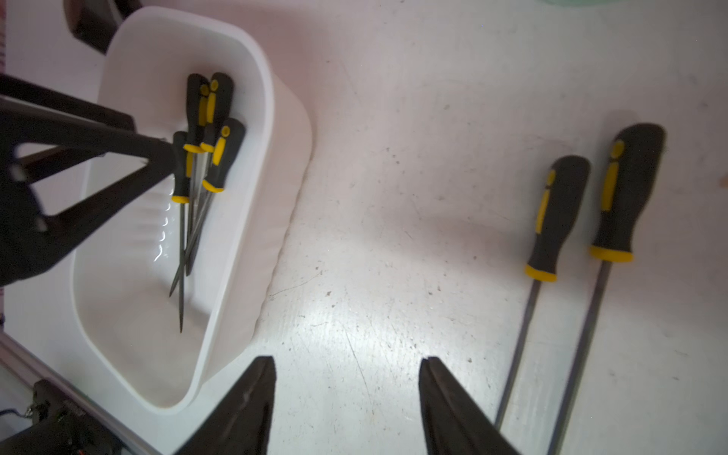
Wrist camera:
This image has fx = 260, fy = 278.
**Question:** Check whether the distance from the camera to the point at (535, 207) exceeds 34 centimetres. Write 1 for yes and 0 for no.
**Answer:** 0

**Question:** For this image, determine the depth of the point at (434, 404). Measure in centimetres. Digits only.
**Answer:** 8.1

**Question:** Could you work out the distance between the point at (377, 308) and the point at (141, 296)? Measure in centimetres. Digits only.
**Answer:** 23.7

**Question:** Does the point at (141, 296) appear closer to the camera than the point at (377, 308) in this picture? Write 1 for yes and 0 for no.
**Answer:** 0

**Question:** What's the distance to the point at (353, 236) from the camera position? Measure in centimetres. Digits only.
**Answer:** 19.1

